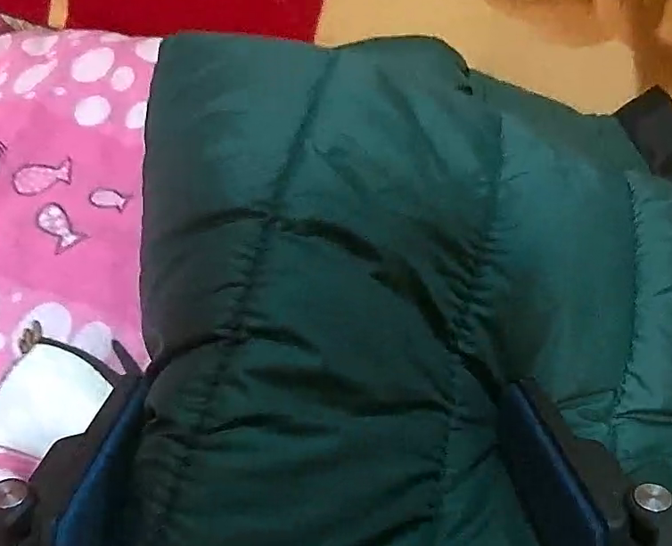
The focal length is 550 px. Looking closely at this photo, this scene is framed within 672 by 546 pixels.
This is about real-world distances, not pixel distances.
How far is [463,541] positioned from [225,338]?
0.057 metres

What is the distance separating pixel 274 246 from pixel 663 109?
0.193 m

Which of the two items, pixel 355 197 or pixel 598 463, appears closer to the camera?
pixel 598 463

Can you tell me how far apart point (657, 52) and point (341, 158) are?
18.5 centimetres

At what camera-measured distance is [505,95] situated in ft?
0.629

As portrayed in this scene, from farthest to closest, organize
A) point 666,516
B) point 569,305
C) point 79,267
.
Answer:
point 79,267
point 569,305
point 666,516

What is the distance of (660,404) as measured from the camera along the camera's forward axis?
0.112 metres

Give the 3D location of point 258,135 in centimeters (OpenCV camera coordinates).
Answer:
(-1.7, -3.0, 11.5)

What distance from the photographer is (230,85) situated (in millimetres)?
125

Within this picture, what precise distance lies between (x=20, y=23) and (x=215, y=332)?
9.78 inches

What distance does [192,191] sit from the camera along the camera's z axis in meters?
0.110

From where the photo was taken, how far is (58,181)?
0.547ft

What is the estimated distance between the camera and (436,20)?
0.699 ft

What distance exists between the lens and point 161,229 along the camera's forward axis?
0.360ft

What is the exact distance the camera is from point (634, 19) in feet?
0.655

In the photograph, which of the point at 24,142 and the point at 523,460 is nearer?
the point at 523,460

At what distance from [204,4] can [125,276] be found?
143 millimetres

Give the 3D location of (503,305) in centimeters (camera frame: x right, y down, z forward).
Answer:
(3.6, 0.7, 11.5)

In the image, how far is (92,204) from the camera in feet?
0.539

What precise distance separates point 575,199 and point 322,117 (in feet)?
0.230

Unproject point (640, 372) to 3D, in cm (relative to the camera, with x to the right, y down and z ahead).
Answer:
(7.3, 2.4, 11.6)

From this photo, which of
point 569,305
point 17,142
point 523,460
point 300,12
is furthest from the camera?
point 300,12

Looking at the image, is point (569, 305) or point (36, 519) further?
point (569, 305)
